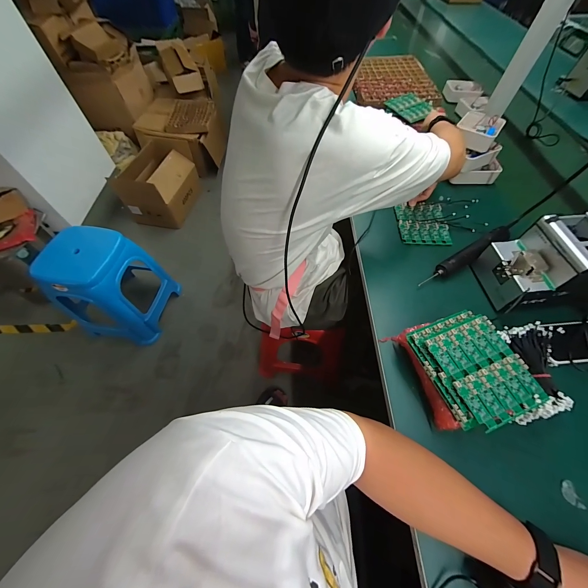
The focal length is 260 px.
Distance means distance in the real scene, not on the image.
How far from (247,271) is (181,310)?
88.1 centimetres

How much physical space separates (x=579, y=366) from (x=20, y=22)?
2.328m

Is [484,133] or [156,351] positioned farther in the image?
[156,351]

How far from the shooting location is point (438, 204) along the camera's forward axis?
69.1 cm

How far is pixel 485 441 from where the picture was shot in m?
0.418

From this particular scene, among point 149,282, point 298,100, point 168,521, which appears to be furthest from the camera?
point 149,282

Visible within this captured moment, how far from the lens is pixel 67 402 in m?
1.056

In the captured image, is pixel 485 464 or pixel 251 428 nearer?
pixel 251 428

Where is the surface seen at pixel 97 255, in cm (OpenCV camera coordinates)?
(-80.3, -15.6, 104.7)

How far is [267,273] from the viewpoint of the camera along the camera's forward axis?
23.95 inches

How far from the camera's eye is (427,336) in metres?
0.425

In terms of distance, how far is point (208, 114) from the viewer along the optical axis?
189.9cm

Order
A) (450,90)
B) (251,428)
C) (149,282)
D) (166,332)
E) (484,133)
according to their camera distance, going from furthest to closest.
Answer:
1. (149,282)
2. (166,332)
3. (450,90)
4. (484,133)
5. (251,428)

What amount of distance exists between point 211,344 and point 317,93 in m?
1.139

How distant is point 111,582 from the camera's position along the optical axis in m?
0.121

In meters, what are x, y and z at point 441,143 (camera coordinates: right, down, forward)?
(0.269, -0.275, 0.469)

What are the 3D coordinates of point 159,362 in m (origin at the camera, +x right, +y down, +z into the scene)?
(-0.655, 0.333, 1.246)

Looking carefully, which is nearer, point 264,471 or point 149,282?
point 264,471

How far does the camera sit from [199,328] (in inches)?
53.38

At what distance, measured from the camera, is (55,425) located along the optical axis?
3.312 ft

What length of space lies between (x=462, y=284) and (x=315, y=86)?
0.487 metres

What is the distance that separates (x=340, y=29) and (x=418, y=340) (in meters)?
0.452

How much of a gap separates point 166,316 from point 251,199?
1.061 metres
